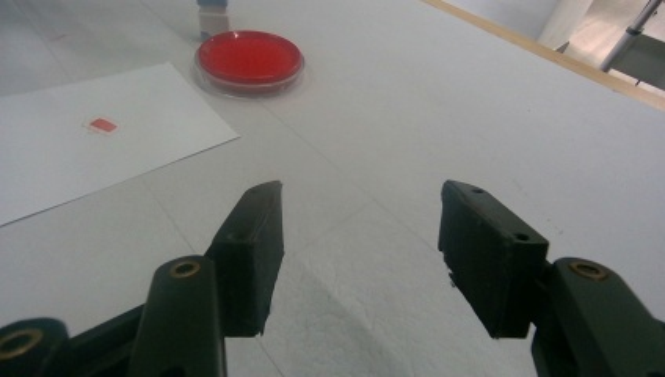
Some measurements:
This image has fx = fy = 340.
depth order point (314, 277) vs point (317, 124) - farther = Point (317, 124)
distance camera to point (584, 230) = 0.195 meters
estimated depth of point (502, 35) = 0.429 meters
